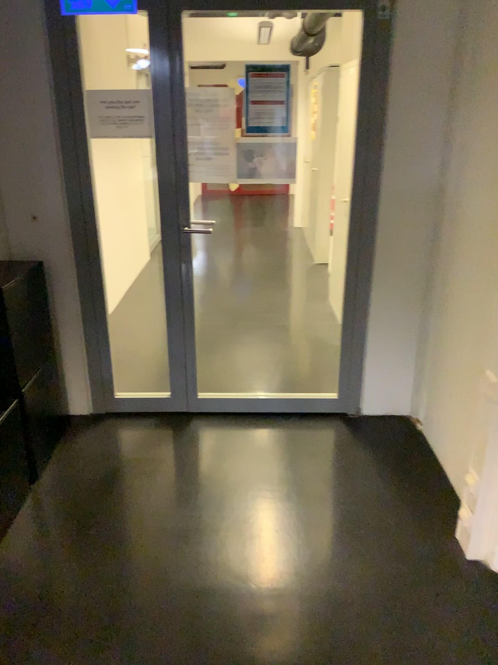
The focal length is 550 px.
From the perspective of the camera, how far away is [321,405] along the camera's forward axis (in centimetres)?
309

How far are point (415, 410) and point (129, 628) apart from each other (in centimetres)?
182

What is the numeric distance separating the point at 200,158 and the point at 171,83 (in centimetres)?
35

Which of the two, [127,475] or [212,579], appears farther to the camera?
[127,475]

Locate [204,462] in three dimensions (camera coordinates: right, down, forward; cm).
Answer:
(-21, 66, 266)

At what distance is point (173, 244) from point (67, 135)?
69 cm

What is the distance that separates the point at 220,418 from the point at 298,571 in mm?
1179

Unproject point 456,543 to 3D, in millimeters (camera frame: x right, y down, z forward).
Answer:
(809, 843, 2143)

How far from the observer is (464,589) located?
6.38 feet

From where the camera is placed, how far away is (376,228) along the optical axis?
2.69 m

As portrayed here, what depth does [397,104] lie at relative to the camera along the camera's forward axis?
2490mm

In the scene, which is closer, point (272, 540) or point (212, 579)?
point (212, 579)

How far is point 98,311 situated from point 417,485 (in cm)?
178

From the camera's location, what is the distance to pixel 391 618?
6.01 feet

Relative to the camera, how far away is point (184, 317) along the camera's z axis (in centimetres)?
289

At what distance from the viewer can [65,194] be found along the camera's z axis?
2.64 meters

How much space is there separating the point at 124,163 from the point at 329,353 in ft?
7.53

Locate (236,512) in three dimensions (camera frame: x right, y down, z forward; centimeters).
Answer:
(-5, 78, 232)

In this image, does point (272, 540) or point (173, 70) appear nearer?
point (272, 540)

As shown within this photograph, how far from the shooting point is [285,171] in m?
2.62

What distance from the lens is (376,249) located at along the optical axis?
2.73 meters

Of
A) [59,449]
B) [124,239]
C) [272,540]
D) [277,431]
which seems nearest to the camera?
[272,540]

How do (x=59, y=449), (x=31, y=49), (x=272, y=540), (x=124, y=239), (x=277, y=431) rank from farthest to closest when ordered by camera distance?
(x=124, y=239)
(x=277, y=431)
(x=59, y=449)
(x=31, y=49)
(x=272, y=540)
